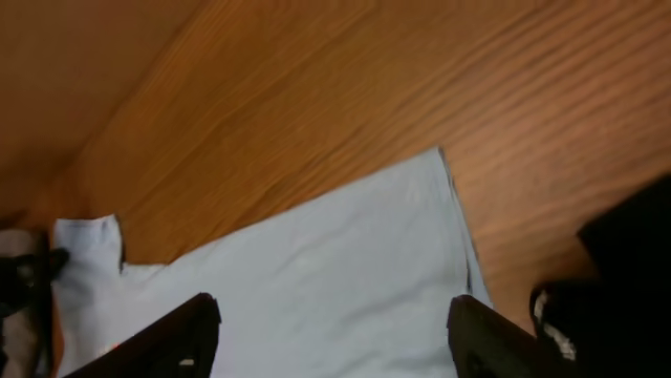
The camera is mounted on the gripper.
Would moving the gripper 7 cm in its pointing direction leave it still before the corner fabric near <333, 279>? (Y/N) Y.
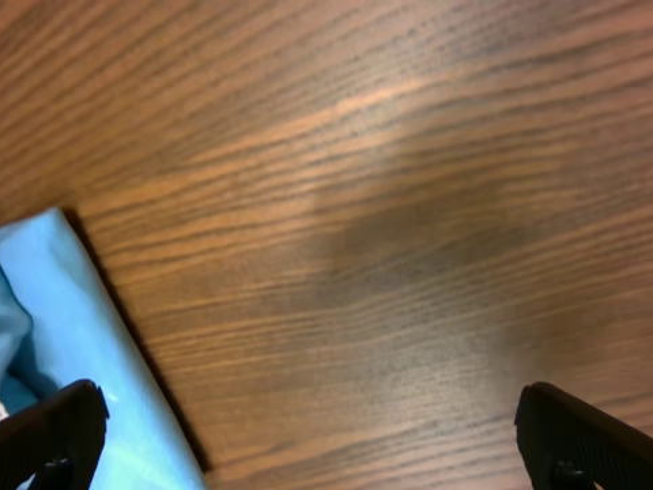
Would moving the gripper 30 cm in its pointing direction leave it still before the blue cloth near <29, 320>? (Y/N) N.
